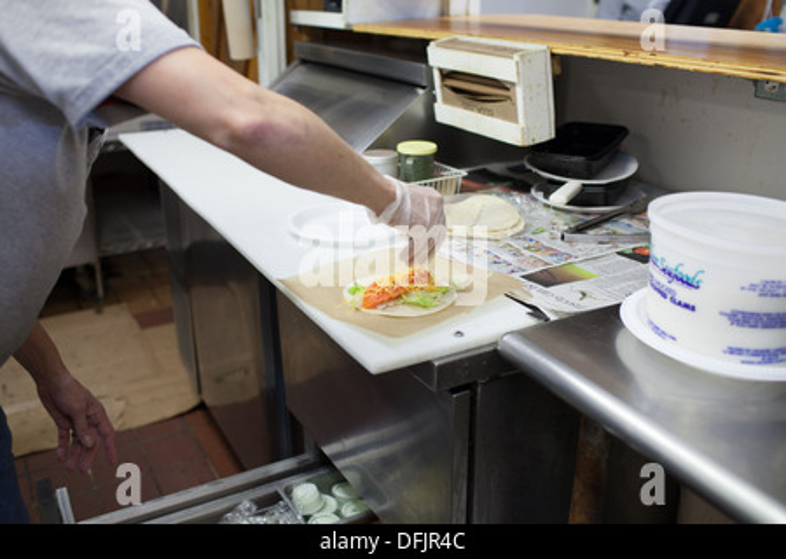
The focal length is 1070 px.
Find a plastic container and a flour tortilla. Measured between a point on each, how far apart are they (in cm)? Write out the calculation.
Plastic container: at (579, 149), depth ≈ 242.7 cm
Flour tortilla: at (402, 306), depth ≈ 191.2 cm
Difference in the image plane ≈ 53.0 cm
Depth difference = 242.7 - 191.2 = 51.5 cm
Straight-line distance = sqrt(difference in the image plane^2 + depth difference^2) = sqrt(53.0^2 + 51.5^2) = 73.9 cm
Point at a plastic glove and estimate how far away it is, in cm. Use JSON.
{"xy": [416, 219], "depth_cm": 188.8}
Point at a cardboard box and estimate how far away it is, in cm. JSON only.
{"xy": [495, 88], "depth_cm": 228.2}
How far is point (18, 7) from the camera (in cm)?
150.6
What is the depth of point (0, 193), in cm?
161.9
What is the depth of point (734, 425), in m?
1.579
